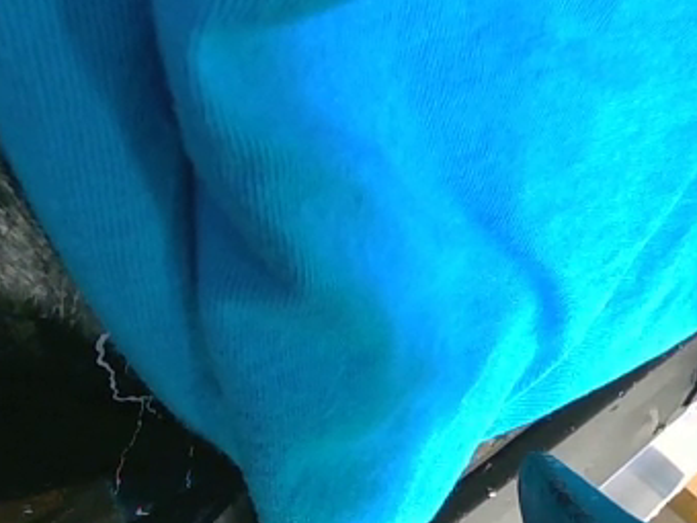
* **claw tip to the blue cloth at pixel (388, 150) distance:** 3 inches
